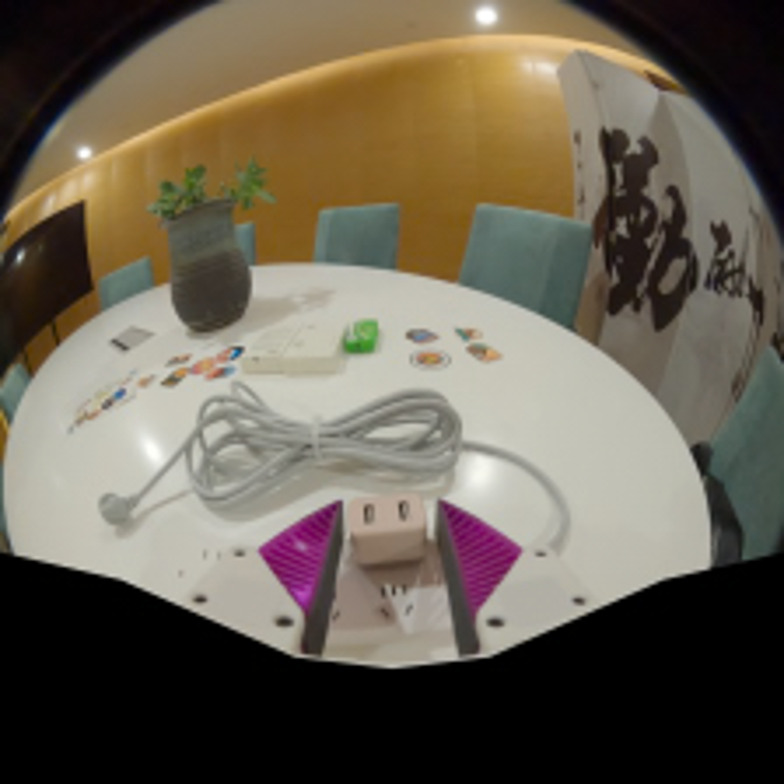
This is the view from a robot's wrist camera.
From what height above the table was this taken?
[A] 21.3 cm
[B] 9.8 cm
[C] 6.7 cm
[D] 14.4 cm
A
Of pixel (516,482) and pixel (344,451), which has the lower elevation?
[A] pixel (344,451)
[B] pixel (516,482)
B
